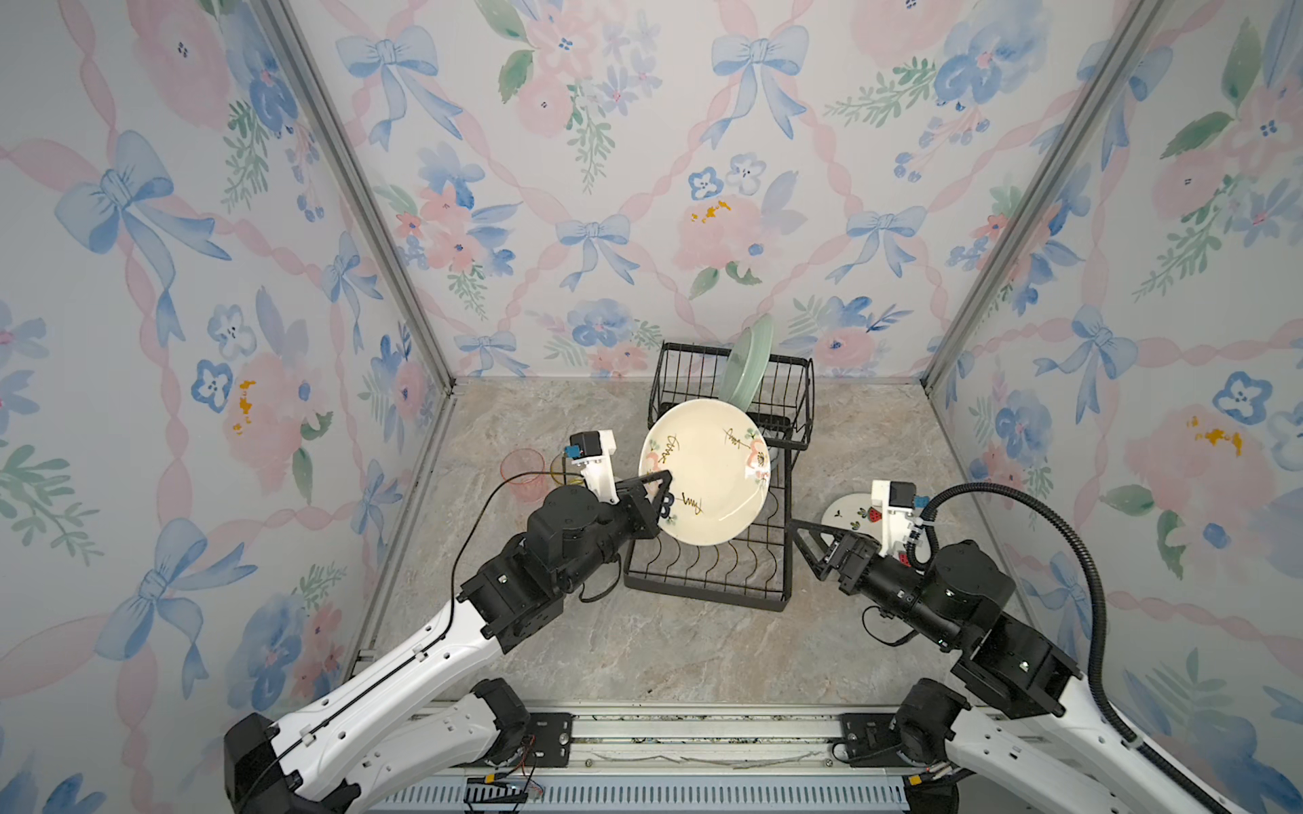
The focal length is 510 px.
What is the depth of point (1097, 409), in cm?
79.4
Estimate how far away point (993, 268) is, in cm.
100.3
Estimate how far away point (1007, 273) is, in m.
1.002
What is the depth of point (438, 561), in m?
0.935
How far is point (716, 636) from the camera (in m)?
0.853
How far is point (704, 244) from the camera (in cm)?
99.8
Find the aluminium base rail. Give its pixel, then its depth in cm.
(792, 760), 73.9 cm
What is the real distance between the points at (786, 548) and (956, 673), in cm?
40.9
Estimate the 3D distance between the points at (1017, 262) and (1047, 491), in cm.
44.0
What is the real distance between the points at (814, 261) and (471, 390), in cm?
82.3
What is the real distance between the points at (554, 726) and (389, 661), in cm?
40.2
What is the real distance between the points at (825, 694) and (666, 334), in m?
0.781
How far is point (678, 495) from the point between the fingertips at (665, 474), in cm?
3.4
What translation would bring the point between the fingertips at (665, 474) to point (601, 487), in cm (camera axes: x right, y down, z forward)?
-7.7, 0.9, -8.0
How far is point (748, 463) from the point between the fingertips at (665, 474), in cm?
12.5
